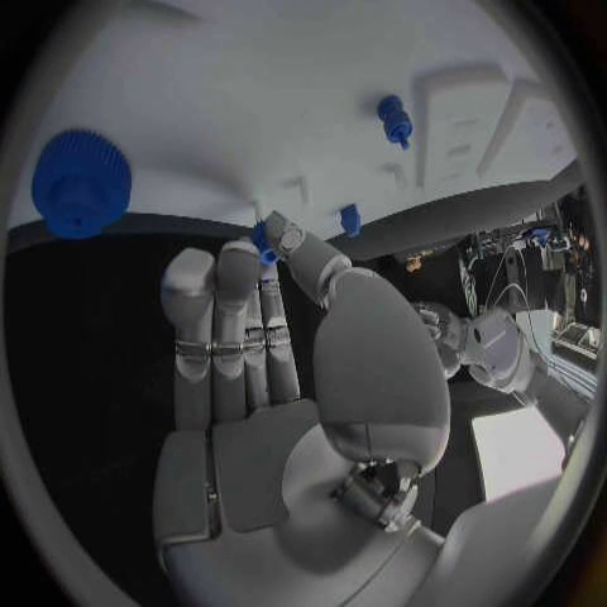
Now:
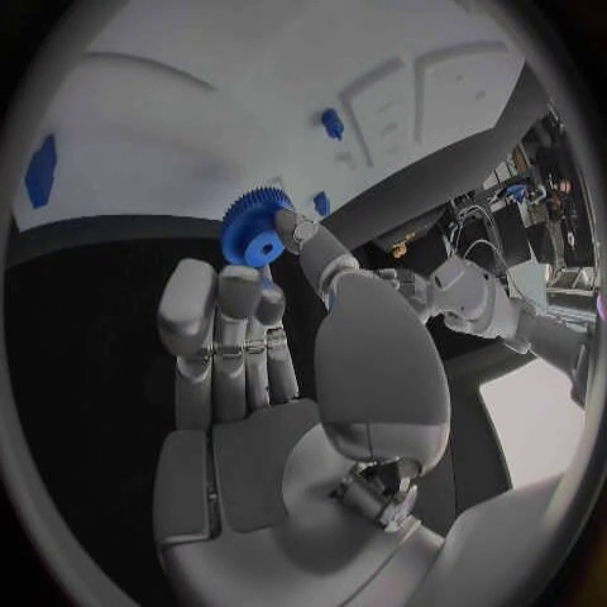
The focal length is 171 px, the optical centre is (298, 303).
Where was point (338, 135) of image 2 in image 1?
[402, 140]
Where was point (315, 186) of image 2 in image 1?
[345, 197]
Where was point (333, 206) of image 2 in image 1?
[362, 221]
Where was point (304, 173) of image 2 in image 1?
[335, 179]
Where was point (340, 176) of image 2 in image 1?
[380, 191]
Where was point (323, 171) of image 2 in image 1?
[361, 181]
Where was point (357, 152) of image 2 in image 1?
[410, 167]
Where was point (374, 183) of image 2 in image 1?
[415, 206]
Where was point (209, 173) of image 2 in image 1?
[195, 164]
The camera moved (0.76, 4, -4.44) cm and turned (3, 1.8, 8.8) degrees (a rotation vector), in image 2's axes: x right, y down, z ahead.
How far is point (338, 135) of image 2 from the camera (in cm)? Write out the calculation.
In image 1: (402, 140)
Lens distortion: too large to triangulate
Estimated depth ≈ 10.9 cm
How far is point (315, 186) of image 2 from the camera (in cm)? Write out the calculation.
In image 1: (345, 197)
Lens distortion: too large to triangulate
Estimated depth ≈ 19.9 cm
